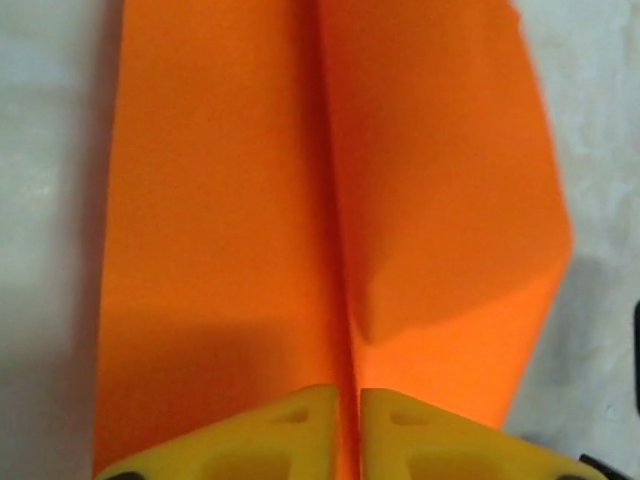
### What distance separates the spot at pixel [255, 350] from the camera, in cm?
about 9.3 cm

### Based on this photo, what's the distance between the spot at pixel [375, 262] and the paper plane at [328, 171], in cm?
about 1.8 cm

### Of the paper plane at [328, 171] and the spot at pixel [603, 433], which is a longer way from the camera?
the spot at pixel [603, 433]

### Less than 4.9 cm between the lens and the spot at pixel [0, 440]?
no

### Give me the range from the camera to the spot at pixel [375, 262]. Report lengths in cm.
about 9.5 cm

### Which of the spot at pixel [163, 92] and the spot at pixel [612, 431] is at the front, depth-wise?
the spot at pixel [163, 92]

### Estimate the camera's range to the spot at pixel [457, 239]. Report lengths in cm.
about 9.7 cm

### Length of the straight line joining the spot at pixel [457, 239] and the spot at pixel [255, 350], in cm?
about 3.7 cm

